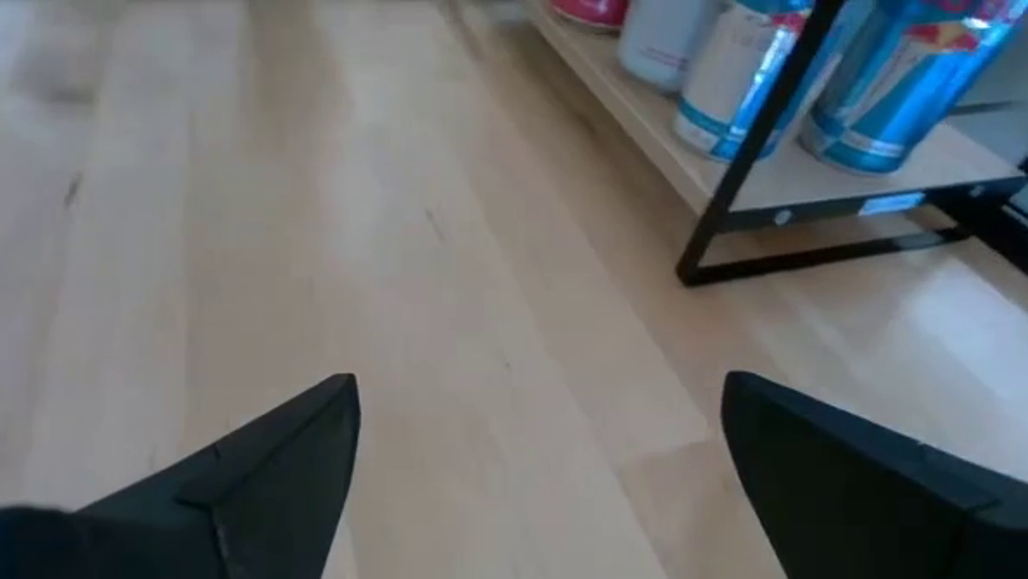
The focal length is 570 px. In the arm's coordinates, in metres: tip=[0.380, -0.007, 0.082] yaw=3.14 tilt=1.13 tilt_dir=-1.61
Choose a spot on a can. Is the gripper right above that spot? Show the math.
Can: pixel (923, 49)
Spot straight below the gripper: (489, 573)
Offset right in the picture ≈ 0.168 m
Offset up in the picture ≈ 0.172 m
Picture right, in the arm's axes = (cos(yaw), sin(yaw)) = (cos(3.14), sin(3.14)) = (-1.000, 0.002)
Picture up, in the arm's axes = (-sin(yaw), cos(yaw)) = (-0.002, -1.000)
Move = offset right · picture right + offset up · picture up = 0.168 · (-1.000, 0.002) + 0.172 · (-0.002, -1.000) = (-0.168, -0.172) m
Goal = tip + move = (0.380, -0.007) + (-0.168, -0.172) = (0.212, -0.179) m
Distance to move = √((-0.168)² + (-0.172)²) = 0.240 m
Lined up (within 0.02 m)? 0.240 ≥ 0.02, so no
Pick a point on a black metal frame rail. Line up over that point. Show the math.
Black metal frame rail: pixel (970, 199)
Spot straight below the gripper: (489, 573)
Offset right in the picture ≈ 0.267 m
Offset up in the picture ≈ 0.198 m
Picture right, in the arm's axes = (cos(yaw), sin(yaw)) = (cos(3.14), sin(3.14)) = (-1.000, 0.002)
Picture up, in the arm's axes = (-sin(yaw), cos(yaw)) = (-0.002, -1.000)
Move = offset right · picture right + offset up · picture up = 0.267 · (-1.000, 0.002) + 0.198 · (-0.002, -1.000) = (-0.267, -0.197) m
Goal = tip + move = (0.380, -0.007) + (-0.267, -0.197) = (0.113, -0.204) m
Distance to move = √((-0.267)² + (-0.197)²) = 0.332 m
Lined up to begin with (within 0.02 m)? 0.332 ≥ 0.02, so no
